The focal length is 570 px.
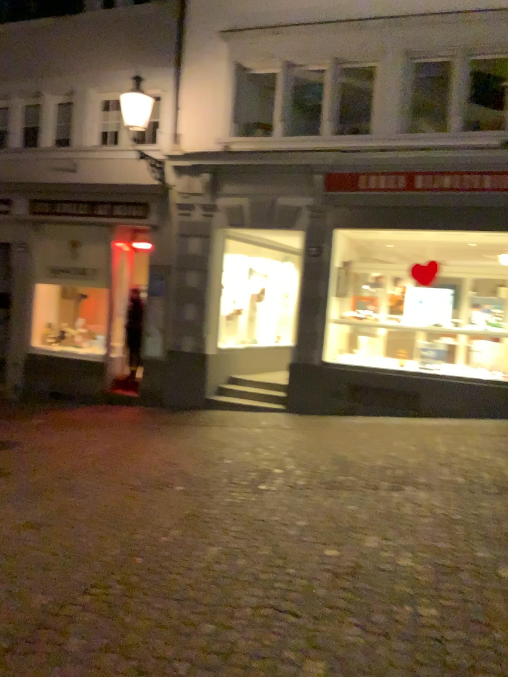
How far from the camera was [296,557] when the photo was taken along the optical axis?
3.29 metres

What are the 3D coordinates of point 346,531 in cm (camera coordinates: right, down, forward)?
(62, 132, 372)

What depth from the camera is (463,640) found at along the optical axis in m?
2.38

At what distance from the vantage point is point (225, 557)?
3311 mm

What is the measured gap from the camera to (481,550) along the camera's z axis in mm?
3371

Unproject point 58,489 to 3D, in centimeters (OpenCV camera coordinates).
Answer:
(-160, 130, 465)

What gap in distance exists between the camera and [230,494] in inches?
175

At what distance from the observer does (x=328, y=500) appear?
14.3ft

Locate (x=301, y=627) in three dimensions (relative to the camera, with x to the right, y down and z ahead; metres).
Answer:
(0.22, 1.32, 2.53)

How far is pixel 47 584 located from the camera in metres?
3.05

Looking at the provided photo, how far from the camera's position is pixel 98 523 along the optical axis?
3951 mm

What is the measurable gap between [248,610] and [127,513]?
1702 mm

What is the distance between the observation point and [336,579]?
3.01 m

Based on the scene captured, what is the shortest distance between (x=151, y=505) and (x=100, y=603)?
1460 millimetres
